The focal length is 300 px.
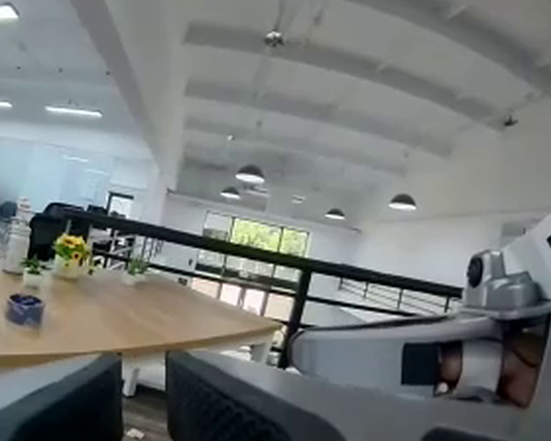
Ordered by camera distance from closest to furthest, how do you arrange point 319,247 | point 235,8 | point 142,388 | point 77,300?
point 77,300, point 142,388, point 235,8, point 319,247

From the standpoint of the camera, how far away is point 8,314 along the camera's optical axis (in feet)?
1.404

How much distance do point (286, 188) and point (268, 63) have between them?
3.010 m

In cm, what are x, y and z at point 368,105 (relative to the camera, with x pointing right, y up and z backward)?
(163.4, 185.9, -512.1)

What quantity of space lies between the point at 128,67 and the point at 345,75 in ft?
11.022

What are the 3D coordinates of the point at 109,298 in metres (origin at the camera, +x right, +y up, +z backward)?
(-0.517, -0.265, -0.843)

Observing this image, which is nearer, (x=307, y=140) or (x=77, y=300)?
(x=77, y=300)

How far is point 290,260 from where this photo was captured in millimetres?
1847

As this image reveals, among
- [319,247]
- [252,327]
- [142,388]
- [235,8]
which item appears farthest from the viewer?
[319,247]

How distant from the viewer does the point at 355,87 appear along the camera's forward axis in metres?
4.639

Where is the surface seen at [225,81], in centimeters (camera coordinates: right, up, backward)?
(-68.0, 223.1, -456.1)

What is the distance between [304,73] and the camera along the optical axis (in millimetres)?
4341

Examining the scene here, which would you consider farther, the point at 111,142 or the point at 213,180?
the point at 213,180

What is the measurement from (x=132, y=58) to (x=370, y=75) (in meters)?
3.497

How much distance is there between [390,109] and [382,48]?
4.700ft

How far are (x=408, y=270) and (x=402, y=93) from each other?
11.368ft

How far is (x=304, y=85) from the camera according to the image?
4.663m

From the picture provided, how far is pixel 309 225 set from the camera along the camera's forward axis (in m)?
7.059

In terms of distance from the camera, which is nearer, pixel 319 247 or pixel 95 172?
pixel 95 172

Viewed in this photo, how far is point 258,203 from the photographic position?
6502 mm

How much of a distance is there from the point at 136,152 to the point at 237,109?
84.14 inches

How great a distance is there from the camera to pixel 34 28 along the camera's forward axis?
2.764 metres

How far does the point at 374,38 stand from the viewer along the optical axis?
12.066ft
